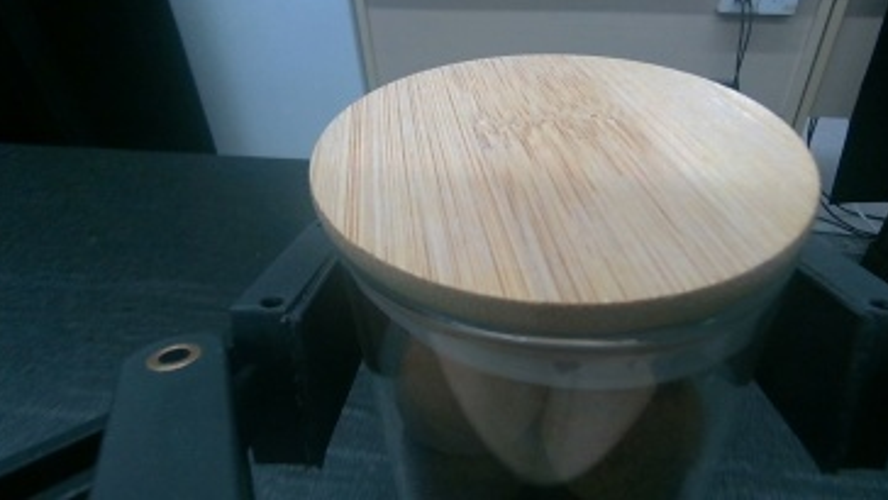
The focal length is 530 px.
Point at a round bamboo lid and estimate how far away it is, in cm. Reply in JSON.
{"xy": [567, 196], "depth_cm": 6.8}
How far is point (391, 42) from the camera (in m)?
1.46
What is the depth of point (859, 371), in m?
0.07
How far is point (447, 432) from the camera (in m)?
0.07
